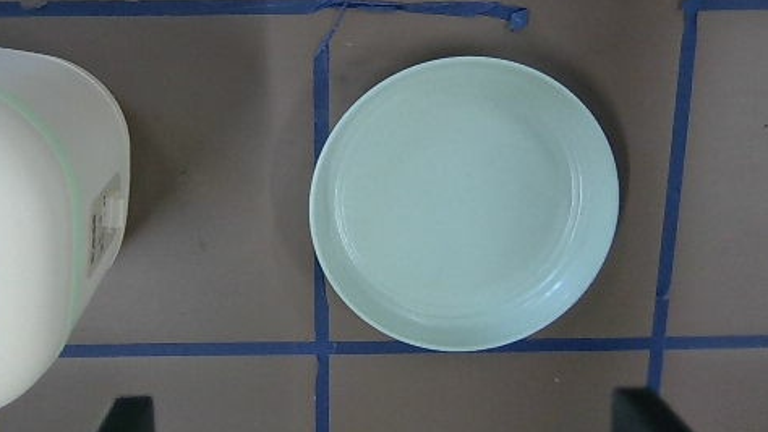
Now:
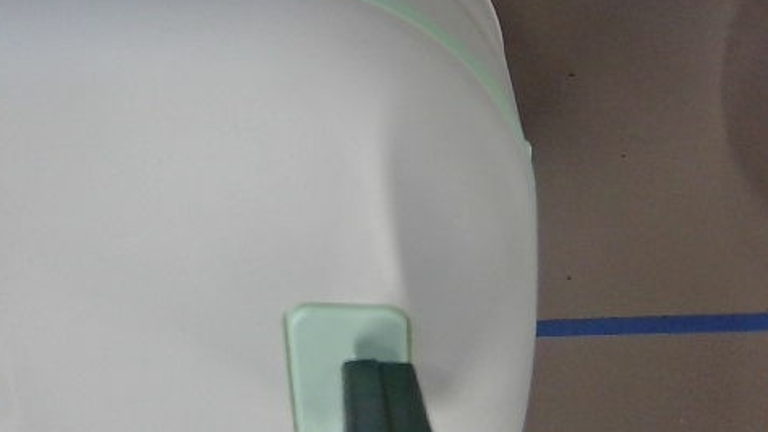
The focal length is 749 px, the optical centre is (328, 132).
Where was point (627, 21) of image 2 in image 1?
[215, 143]
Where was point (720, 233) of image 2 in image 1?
[273, 284]
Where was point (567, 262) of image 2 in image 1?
[180, 300]
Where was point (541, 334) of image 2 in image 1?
[163, 354]
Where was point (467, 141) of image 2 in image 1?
[27, 164]
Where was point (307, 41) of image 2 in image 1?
out of view
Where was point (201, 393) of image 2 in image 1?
out of view
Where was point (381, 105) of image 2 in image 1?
out of view
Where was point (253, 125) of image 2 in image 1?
out of view
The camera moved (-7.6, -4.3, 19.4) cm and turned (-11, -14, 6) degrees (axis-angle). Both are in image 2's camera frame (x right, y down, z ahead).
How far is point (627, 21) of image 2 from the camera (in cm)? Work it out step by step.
Match in image 1: (215, 143)
Lens distortion: small
With the camera's turn undone = (215, 143) rotated by (11, 14, -6) degrees = (393, 0)
Disparity in x = 393 - 627 = -234 px
Pixels from centre = 393 - 328 = 65 px
Depth = (focal length * move right - pixels from centre * move ahead) / disparity = (749 * (-7.6) - 65 * 19.4) / (-234) = (-5692.4 - 1261) / (-234) = -6953.4 / (-234) = 29.7 cm
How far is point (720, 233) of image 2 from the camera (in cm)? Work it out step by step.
Match in image 1: (273, 284)
Lens distortion: small
With the camera's turn undone = (273, 284) rotated by (11, 14, -6) degrees = (466, 134)
Disparity in x = 466 - 720 = -254 px
Pixels from centre = 466 - 328 = 138 px
Depth = (focal length * move right - pixels from centre * move ahead) / disparity = (749 * (-7.6) - 138 * 19.4) / (-254) = (-5692.4 - 2677.2) / (-254) = -8369.6 / (-254) = 33.0 cm
